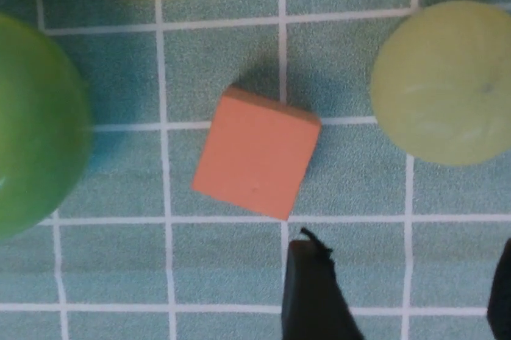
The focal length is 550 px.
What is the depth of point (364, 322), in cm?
22.6
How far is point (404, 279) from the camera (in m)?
0.221
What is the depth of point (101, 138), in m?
0.226
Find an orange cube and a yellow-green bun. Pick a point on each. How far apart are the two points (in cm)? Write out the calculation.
Orange cube: pixel (255, 152), depth ≈ 18.5 cm
Yellow-green bun: pixel (457, 82), depth ≈ 17.5 cm
Difference across the image ≈ 6.6 cm
Depth difference = 18.5 − 17.5 = 1.0 cm
Total distance = √(difference across the image² + depth difference²) = √(6.6² + 1.0²) = 6.7 cm
